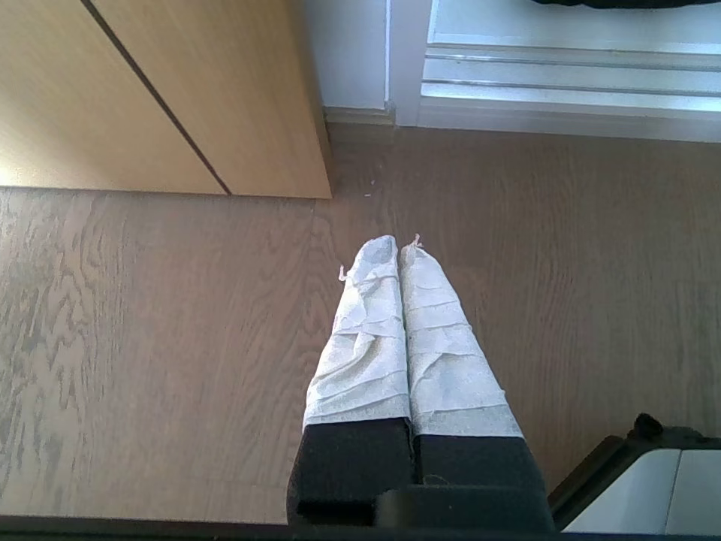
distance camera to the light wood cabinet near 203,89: 47.3 centimetres
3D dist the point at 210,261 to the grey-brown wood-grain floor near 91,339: 20.8 centimetres
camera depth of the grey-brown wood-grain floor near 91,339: 70.9 centimetres
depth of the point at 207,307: 71.7 centimetres
